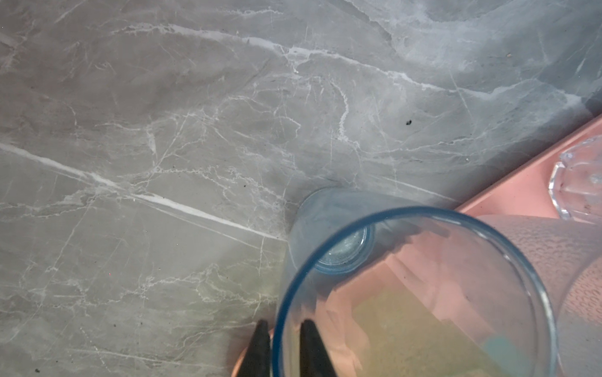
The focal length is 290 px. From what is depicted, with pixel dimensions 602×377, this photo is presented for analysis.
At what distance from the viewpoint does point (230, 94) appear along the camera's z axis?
0.686 ft

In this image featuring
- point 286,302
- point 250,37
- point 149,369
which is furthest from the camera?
point 149,369

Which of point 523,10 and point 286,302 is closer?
point 286,302

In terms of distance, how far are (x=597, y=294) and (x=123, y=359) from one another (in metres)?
0.297

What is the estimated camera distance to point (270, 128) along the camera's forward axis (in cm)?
21.4

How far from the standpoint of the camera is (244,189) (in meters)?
0.218

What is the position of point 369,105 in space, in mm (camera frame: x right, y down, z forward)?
(51, -59, 216)

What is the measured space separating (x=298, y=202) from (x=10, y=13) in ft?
0.808

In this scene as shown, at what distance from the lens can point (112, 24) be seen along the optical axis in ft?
0.649

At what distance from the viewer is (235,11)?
0.663ft

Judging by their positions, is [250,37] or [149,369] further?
[149,369]

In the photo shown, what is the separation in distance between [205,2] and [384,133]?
0.160m

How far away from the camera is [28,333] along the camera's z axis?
22.1 centimetres

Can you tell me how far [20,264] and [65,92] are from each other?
0.129 m

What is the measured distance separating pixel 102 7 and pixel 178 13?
0.055 m

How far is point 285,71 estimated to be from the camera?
0.209 metres

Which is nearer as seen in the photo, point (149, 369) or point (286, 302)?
point (286, 302)

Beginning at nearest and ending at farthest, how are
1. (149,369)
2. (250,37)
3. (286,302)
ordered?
1. (286,302)
2. (250,37)
3. (149,369)

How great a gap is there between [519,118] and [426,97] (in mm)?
73

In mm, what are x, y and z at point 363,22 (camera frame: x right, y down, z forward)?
(45, -115, 209)

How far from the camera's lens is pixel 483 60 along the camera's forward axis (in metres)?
0.217

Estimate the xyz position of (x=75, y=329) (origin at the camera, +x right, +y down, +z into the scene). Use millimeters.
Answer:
(-177, 103, 223)

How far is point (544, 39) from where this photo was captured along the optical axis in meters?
0.218
